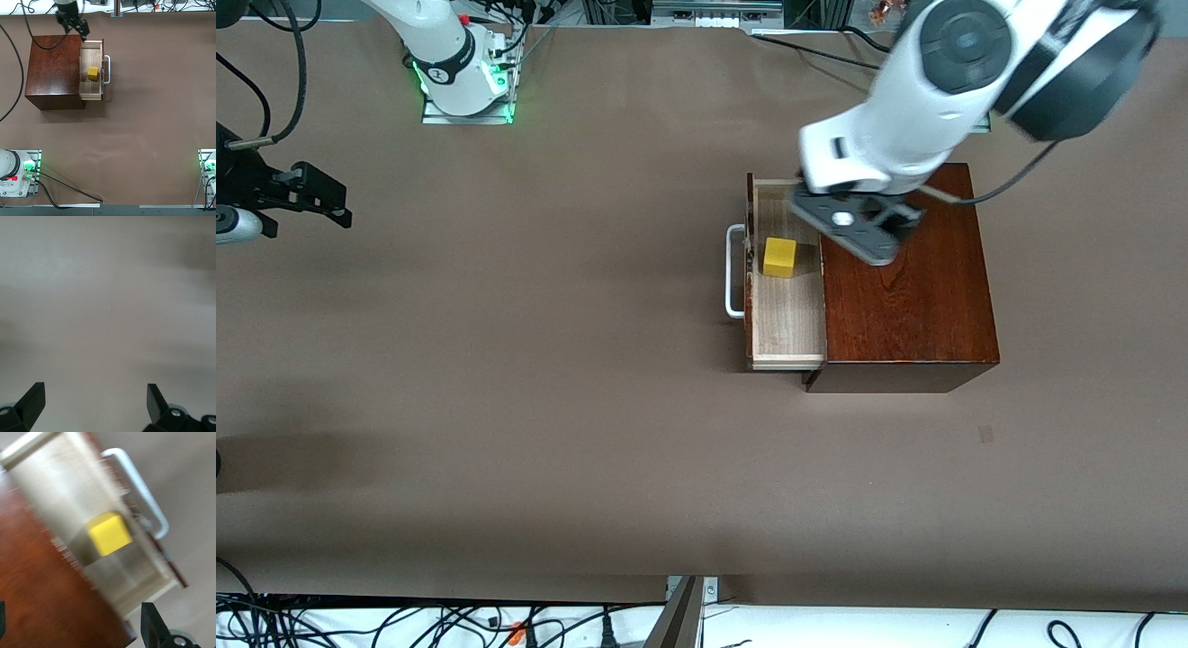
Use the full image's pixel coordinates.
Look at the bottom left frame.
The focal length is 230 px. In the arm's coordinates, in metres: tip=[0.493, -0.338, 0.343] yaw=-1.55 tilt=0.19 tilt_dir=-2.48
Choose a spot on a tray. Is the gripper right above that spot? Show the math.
Tray: pixel (56, 482)
Spot straight below the gripper: (64, 511)
Offset right in the picture ~ -0.014 m
Offset up in the picture ~ 0.061 m
Picture right, in the arm's axes = (cos(yaw), sin(yaw)) = (cos(-1.55), sin(-1.55)) = (0.021, -1.000)
Picture up, in the arm's axes = (-sin(yaw), cos(yaw)) = (1.000, 0.021)
Move = offset right * picture right + offset up * picture up = -0.014 * (0.021, -1.000) + 0.061 * (1.000, 0.021) = (0.061, 0.015) m
New position = tip + move = (0.493, -0.338) + (0.061, 0.015) = (0.554, -0.323) m
Length of the move = sqrt(0.061**2 + 0.015**2) = 0.063 m
Lined up (within 0.02 m)? 0.063 >= 0.02, so no
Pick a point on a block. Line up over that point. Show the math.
Block: pixel (107, 534)
Spot straight below the gripper: (64, 511)
Offset right in the picture ~ 0.068 m
Offset up in the picture ~ -0.016 m
Picture right, in the arm's axes = (cos(yaw), sin(yaw)) = (cos(-1.55), sin(-1.55)) = (0.021, -1.000)
Picture up, in the arm's axes = (-sin(yaw), cos(yaw)) = (1.000, 0.021)
Move = offset right * picture right + offset up * picture up = 0.068 * (0.021, -1.000) + (-0.016) * (1.000, 0.021) = (-0.015, -0.068) m
New position = tip + move = (0.493, -0.338) + (-0.015, -0.068) = (0.478, -0.406) m
Length of the move = sqrt((-0.015)**2 + (-0.068)**2) = 0.070 m
Lined up before moving (within 0.02 m)? 0.070 >= 0.02, so no
